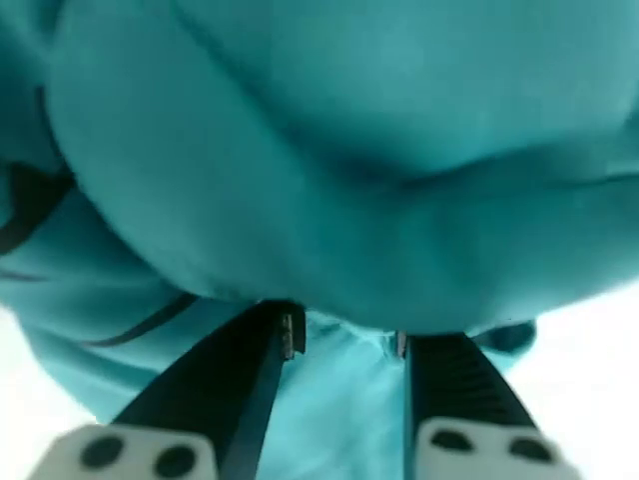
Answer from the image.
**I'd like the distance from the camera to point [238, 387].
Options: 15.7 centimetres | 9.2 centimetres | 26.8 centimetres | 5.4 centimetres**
9.2 centimetres

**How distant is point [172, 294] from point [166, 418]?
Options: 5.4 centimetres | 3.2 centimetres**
5.4 centimetres

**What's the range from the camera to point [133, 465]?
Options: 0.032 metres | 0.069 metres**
0.069 metres

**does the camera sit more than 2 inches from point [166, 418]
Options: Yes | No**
Yes

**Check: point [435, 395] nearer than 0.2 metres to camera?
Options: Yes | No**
Yes

